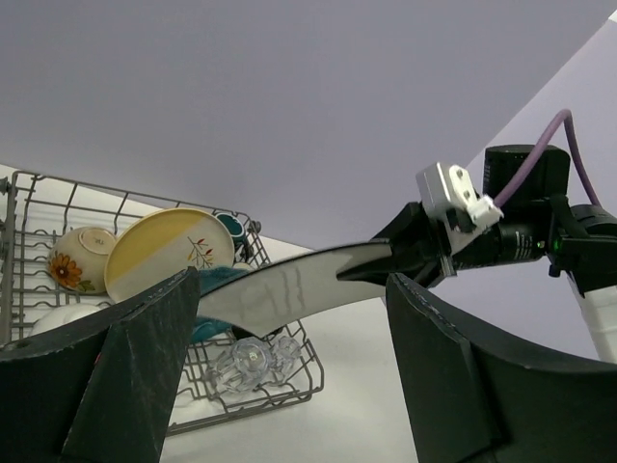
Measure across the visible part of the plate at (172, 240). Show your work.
Physical size ≈ 19.2 cm
Edge pixels: (105, 267), (225, 228)
Size in pixels = √((225 - 105)² + (267 - 228)²) = 126 px
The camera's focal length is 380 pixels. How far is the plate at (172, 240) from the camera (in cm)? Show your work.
Distance from the camera = focal length × physical size / size in pixels = 380 × 19.2 / 126 = 57.9 cm
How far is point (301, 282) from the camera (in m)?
0.407
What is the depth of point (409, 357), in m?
0.118
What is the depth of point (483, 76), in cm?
86.1
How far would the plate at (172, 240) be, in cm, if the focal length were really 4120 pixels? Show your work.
Distance from the camera = focal length × physical size / size in pixels = 4120 × 19.2 / 126 = 627.8 cm
